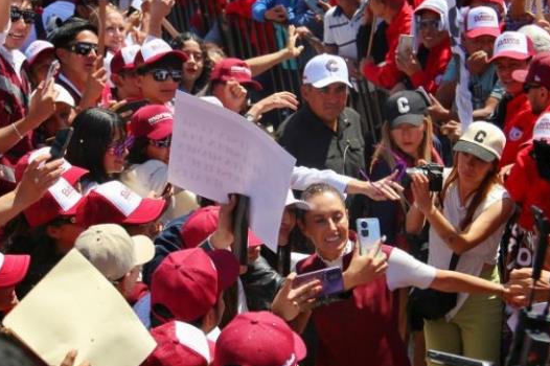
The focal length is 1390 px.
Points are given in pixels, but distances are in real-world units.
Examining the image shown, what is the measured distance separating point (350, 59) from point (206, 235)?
4941 mm

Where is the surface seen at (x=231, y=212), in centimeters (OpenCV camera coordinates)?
(-16, 11, 517)

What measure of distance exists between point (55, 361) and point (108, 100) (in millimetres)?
4242

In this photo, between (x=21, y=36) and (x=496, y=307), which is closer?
(x=496, y=307)

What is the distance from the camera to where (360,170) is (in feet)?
25.0

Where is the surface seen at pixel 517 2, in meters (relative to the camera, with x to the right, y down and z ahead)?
(1.60, -1.19, 9.15)

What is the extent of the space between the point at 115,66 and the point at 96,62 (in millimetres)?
249

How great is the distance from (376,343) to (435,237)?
80cm

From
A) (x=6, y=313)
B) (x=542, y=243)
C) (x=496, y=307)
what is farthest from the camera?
(x=496, y=307)

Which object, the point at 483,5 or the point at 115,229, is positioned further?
the point at 483,5

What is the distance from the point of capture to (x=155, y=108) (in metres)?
6.47

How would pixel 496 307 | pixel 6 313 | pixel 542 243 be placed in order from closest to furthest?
pixel 542 243, pixel 6 313, pixel 496 307

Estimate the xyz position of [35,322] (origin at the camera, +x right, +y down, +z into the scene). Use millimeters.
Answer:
(-683, 397, 3943)

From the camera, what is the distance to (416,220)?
643cm

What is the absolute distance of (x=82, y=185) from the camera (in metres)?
6.00

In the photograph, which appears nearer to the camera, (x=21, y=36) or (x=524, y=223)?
(x=524, y=223)

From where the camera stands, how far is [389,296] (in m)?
5.70

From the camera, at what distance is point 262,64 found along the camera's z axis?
9470 mm

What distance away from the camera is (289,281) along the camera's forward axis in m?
4.88

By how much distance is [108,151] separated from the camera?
6.15 metres

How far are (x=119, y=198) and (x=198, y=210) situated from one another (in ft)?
1.41

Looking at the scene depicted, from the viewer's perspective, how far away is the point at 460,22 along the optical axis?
29.3 ft

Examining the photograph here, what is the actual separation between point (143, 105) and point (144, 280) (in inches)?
65.2
